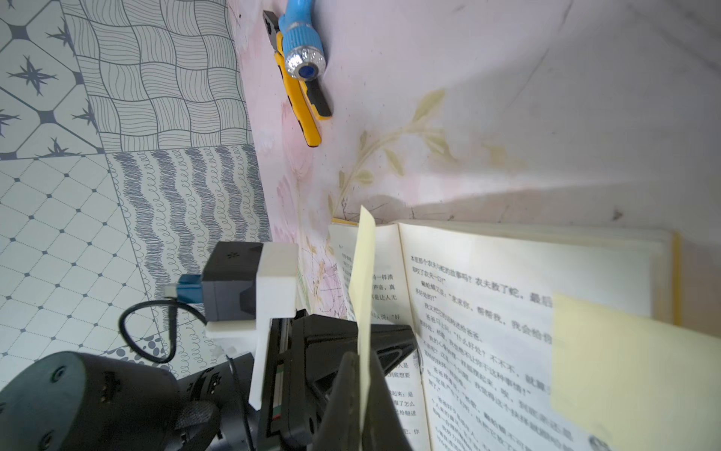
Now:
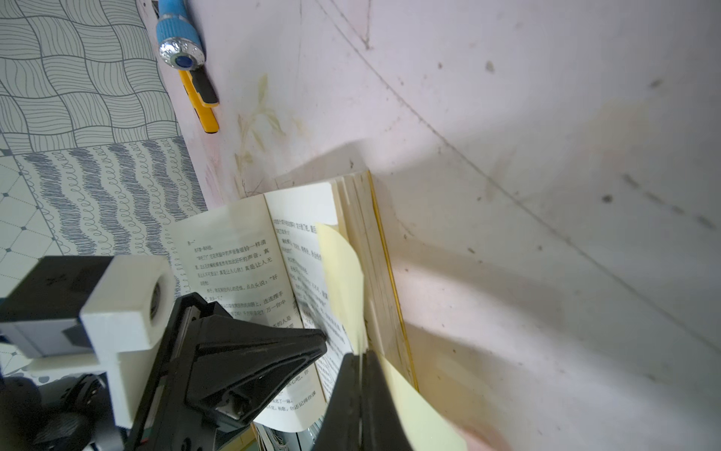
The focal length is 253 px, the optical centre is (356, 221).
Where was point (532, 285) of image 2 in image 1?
out of view
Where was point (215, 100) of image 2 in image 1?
[328, 113]
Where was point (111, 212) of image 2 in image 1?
[180, 214]
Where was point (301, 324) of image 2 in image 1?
[420, 376]
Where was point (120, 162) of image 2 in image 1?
[194, 165]
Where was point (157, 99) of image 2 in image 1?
[232, 106]
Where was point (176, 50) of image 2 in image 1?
[303, 59]
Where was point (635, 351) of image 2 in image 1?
out of view
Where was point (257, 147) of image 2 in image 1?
[388, 168]
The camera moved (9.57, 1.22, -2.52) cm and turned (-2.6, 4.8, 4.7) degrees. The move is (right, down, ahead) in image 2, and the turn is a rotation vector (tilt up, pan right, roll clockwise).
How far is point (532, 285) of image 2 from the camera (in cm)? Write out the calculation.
In image 1: out of view, so can't triangulate
Estimated depth ≈ 8.1 cm
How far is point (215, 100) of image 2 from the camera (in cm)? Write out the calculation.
In image 1: (328, 113)
Lens distortion: small, but non-square pixels can throw off triangulation
Estimated depth ≈ 27.6 cm
